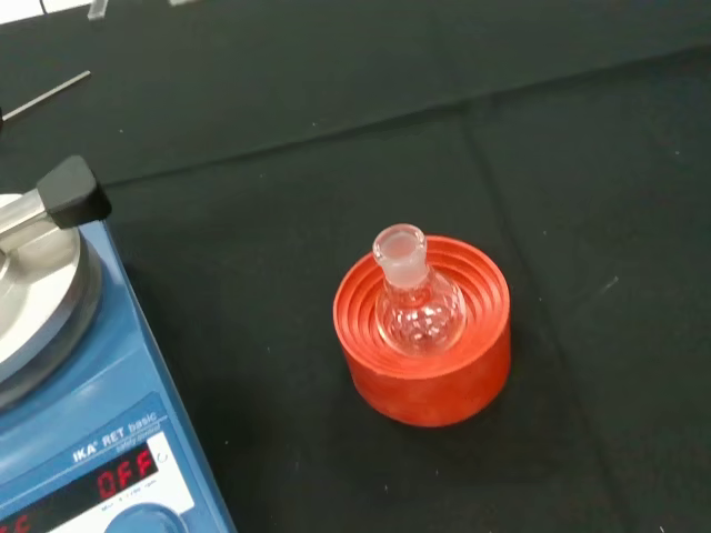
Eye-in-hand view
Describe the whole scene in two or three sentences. A small clear glass flask with a round body sits in a ridged red-orange holder on a black surface. To the left is part of a blue IKA RET basic device with a red lit display and a metal dish or pan on top. A thin metal rod pokes in near the upper left.
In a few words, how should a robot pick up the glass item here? Gently by the neck, lifting straight up.
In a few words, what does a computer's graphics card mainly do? Renders images for the display.
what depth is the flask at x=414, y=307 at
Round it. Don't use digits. Thirty-five centimetres.
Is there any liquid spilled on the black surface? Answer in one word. No
